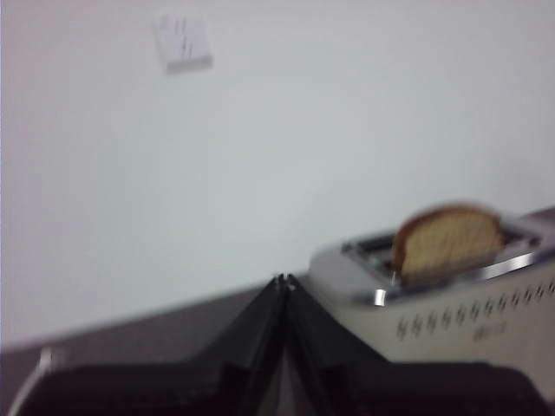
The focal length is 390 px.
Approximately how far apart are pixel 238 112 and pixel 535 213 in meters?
0.718

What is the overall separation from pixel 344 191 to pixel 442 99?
27.9 centimetres

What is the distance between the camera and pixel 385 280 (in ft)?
1.203

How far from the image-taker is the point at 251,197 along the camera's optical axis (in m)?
0.807

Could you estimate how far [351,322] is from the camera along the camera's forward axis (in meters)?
0.346

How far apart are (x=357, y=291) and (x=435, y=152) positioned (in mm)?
590

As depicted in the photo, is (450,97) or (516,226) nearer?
(516,226)

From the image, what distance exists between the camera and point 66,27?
0.699 metres

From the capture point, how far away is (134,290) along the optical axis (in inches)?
31.58

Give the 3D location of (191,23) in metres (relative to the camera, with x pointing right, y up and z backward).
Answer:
(-0.172, 0.342, -0.732)

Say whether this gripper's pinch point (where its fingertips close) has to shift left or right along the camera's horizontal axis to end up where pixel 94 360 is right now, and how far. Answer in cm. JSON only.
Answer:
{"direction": "left", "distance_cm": 32.4}

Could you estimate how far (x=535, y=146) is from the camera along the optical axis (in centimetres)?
88.2

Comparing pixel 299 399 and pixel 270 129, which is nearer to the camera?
pixel 299 399

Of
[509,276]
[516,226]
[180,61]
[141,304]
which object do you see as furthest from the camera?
[141,304]

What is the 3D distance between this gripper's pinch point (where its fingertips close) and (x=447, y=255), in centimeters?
26.9

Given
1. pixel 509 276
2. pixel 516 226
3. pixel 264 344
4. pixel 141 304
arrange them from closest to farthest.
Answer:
pixel 264 344 < pixel 509 276 < pixel 516 226 < pixel 141 304

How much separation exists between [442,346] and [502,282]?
76 millimetres

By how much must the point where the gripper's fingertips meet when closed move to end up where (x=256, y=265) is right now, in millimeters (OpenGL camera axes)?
(-59, -95, -705)

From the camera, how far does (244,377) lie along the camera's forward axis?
0.071 m

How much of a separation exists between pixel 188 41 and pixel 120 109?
0.592 feet

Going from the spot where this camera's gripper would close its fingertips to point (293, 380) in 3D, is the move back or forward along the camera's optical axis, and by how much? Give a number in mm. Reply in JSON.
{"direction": "back", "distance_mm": 20}

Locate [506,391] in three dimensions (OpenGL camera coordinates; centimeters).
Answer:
(3.0, -2.4, -5.2)

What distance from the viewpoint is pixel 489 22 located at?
813 mm

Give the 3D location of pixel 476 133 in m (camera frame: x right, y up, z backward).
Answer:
(0.415, 0.161, -0.854)

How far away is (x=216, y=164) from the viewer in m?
0.783

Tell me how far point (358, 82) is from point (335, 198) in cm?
23.9

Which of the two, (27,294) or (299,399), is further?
(27,294)
